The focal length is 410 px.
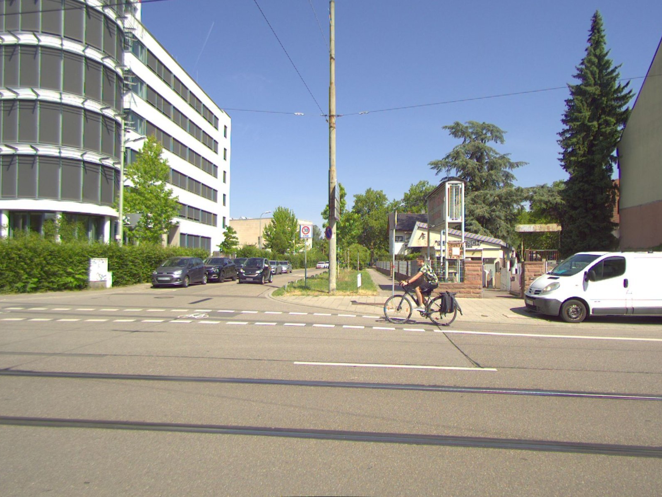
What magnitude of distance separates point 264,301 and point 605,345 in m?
9.87

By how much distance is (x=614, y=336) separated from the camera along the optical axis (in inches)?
350

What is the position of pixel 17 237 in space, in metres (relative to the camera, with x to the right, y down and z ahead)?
(-12.71, -0.44, 16.44)

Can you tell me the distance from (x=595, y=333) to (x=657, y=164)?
2221cm

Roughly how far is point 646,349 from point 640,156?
25498 mm

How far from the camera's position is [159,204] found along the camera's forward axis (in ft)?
84.7

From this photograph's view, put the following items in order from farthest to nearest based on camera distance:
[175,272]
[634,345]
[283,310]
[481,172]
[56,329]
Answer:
[481,172], [175,272], [283,310], [56,329], [634,345]

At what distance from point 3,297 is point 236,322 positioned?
10.3 meters

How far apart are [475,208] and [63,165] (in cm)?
5105

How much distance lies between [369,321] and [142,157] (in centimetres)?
2108

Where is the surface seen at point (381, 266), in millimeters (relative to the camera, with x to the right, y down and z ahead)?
(6022, 2121, 48910)

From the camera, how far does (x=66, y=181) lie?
24.3 metres

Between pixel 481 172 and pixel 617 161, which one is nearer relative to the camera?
pixel 617 161

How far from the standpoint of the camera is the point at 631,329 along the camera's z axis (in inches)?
405

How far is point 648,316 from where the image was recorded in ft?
40.5

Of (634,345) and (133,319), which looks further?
(133,319)

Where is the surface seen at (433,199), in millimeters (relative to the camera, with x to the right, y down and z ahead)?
(4664, -2145, 18582)

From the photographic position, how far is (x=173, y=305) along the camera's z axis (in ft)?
41.8

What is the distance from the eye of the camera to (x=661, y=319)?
11.9m

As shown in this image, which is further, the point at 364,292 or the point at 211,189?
the point at 211,189

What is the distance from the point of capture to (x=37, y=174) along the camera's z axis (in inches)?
929

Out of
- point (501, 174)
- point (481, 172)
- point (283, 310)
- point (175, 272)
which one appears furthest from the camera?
point (501, 174)

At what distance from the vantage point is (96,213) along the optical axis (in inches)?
1041
